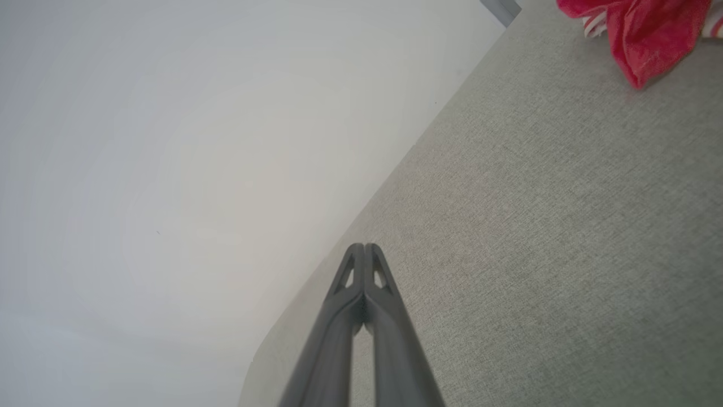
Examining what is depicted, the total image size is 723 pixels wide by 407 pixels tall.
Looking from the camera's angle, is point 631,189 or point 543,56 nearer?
point 631,189

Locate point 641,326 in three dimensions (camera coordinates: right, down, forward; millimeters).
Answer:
(122, 54, 115)

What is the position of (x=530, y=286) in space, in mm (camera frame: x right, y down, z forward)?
(100, 49, 162)

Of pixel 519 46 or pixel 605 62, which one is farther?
pixel 519 46

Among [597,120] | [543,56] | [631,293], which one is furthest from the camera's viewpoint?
[543,56]

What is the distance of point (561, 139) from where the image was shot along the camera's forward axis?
0.186 metres

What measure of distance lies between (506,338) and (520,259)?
48 millimetres

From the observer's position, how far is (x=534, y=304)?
0.156 metres

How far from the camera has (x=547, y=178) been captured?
18.2 cm

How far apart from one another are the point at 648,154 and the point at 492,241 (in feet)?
0.319

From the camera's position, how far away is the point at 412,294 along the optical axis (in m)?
0.245

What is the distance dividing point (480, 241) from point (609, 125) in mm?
106

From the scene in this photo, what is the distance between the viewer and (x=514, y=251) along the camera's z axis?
0.590 feet

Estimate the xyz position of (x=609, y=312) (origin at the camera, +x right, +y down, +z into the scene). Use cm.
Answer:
(11.7, 5.1, 12.6)

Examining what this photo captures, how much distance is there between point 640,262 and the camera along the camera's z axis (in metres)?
0.124

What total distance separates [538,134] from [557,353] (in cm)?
14.8

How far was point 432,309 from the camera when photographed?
0.217 m

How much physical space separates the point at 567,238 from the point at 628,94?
96mm

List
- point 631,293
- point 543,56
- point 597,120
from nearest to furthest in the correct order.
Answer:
1. point 631,293
2. point 597,120
3. point 543,56

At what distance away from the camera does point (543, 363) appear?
0.461ft

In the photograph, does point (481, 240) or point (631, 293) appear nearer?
point (631, 293)

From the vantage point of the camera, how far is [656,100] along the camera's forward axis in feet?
0.474

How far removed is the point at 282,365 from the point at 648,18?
1.764 feet
